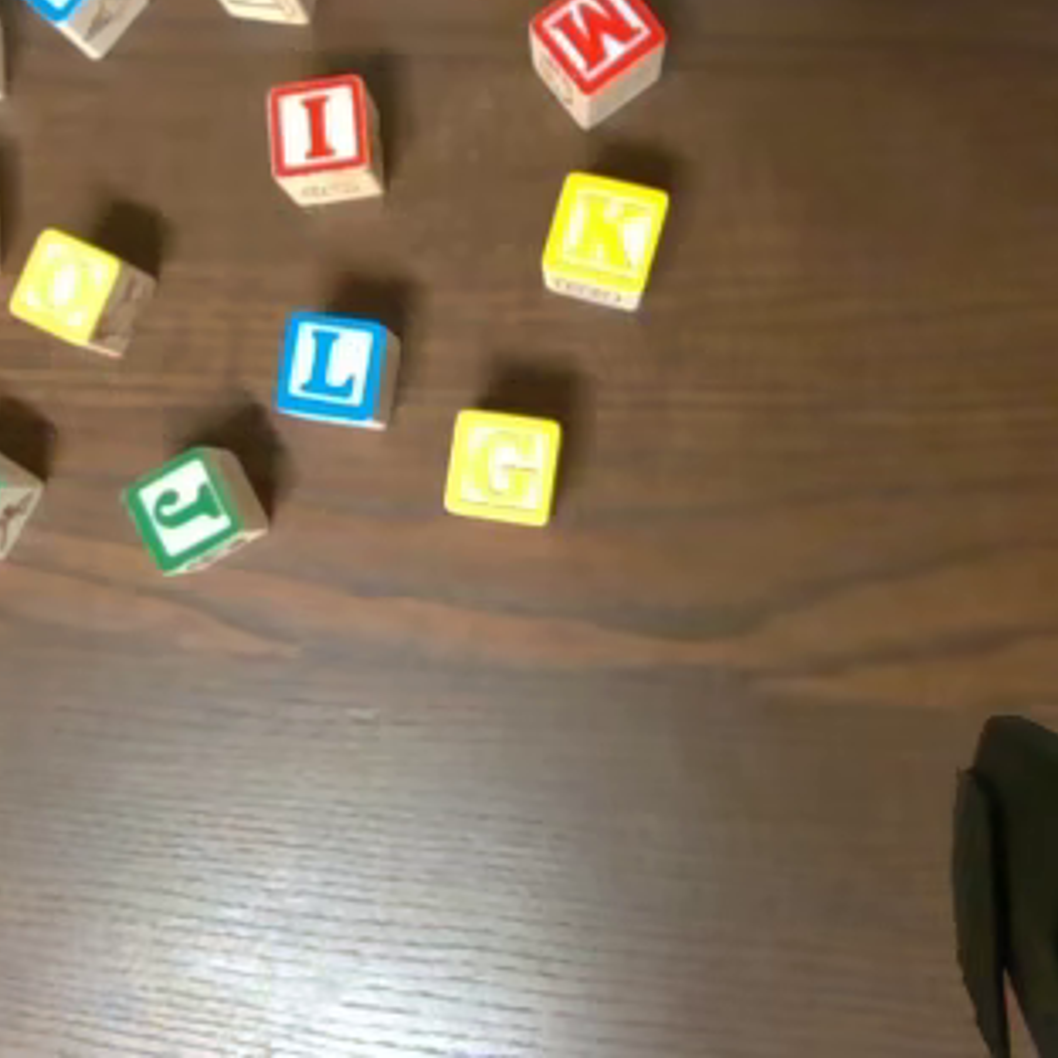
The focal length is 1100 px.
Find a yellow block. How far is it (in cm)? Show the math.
Pixel: (503, 462)
Edge pixels: (496, 520), (510, 416)
Size in pixels = sqrt((510 - 496)**2 + (520 - 416)**2) = 105 px
Real size ~ 3.0 cm
Distance from the camera = focal length * real size / size in pixels = 1100 * 3.0 / 105 = 31.4 cm
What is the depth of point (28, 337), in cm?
38.1
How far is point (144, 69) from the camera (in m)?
0.379
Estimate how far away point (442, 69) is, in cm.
35.9
